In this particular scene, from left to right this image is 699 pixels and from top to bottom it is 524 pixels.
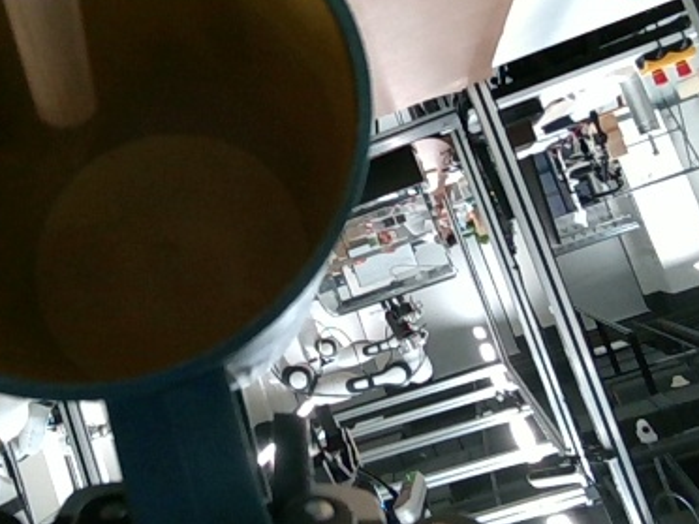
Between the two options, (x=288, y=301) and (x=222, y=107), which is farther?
(x=222, y=107)

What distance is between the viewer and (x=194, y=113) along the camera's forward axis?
0.165 m

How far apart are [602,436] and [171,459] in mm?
1617

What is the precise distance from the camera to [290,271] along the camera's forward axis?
0.548ft

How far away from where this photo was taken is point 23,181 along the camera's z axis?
0.513 ft

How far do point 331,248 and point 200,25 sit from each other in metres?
0.060

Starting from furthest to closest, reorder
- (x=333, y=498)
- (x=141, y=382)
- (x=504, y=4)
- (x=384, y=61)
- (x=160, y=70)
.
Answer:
(x=384, y=61)
(x=504, y=4)
(x=160, y=70)
(x=333, y=498)
(x=141, y=382)

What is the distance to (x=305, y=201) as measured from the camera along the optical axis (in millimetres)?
164

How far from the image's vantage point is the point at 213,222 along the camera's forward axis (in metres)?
0.173

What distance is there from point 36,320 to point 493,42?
132.7 cm

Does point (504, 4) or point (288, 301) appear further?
point (504, 4)

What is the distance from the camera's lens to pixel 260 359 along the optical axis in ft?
0.393

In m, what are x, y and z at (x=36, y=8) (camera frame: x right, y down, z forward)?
(-0.052, -0.042, 0.114)

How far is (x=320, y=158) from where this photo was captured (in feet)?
0.464

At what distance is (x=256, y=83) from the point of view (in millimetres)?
147

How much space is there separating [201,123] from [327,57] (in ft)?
0.191

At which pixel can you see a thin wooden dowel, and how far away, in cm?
[57,57], 12.8 cm

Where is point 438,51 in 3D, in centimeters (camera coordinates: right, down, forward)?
(15.7, -37.5, 129.0)
